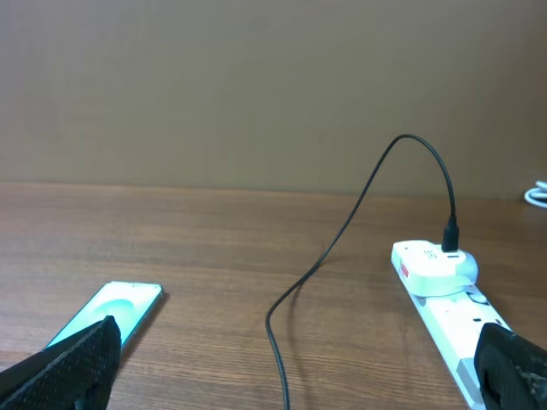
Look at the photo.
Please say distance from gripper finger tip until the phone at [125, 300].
333 millimeters
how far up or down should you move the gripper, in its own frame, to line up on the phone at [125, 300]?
172 millimeters down
